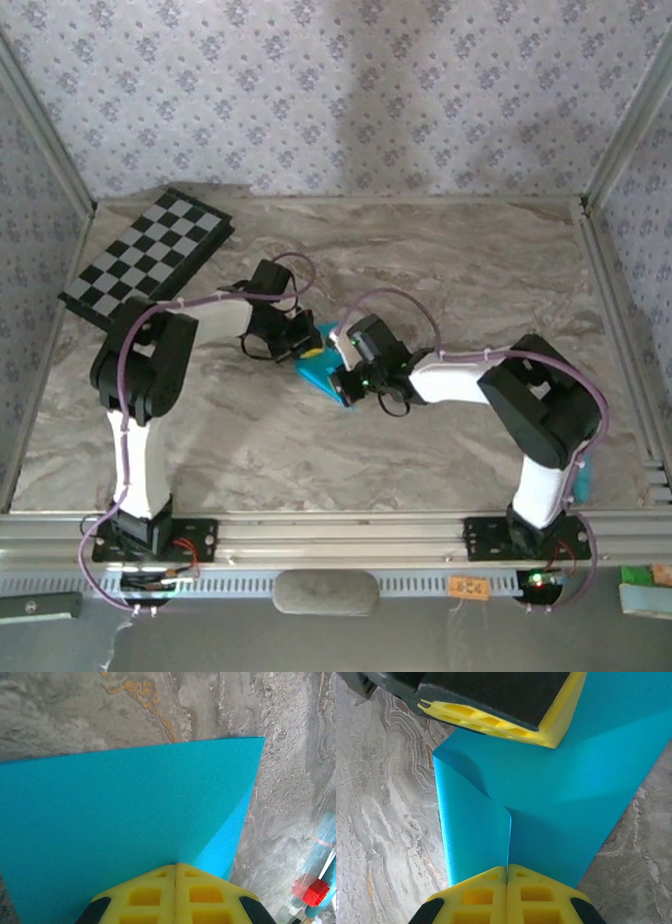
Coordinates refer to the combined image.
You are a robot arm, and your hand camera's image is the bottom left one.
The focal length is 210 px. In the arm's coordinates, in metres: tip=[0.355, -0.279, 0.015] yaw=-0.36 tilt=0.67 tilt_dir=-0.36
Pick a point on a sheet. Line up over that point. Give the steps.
Sheet: pixel (120, 819)
Spot straight below the gripper: (173, 875)
Gap right in the image ≈ -0.022 m
Gap up in the image ≈ 0.039 m
Image right, in the arm's axes = (cos(yaw), sin(yaw)) = (cos(-0.36), sin(-0.36)) = (0.936, -0.352)
Image up, in the arm's axes = (-sin(yaw), cos(yaw)) = (0.352, 0.936)
Move = gap right × image right + gap up × image up = -0.022 × (0.936, -0.352) + 0.039 × (0.352, 0.936) = (-0.007, 0.044) m
Goal = tip + move = (0.355, -0.279) + (-0.007, 0.044) = (0.348, -0.235) m
Length of the move = √((-0.007)² + 0.044²) = 0.045 m
Lined up already (within 0.02 m)? 0.045 ≥ 0.02, so no
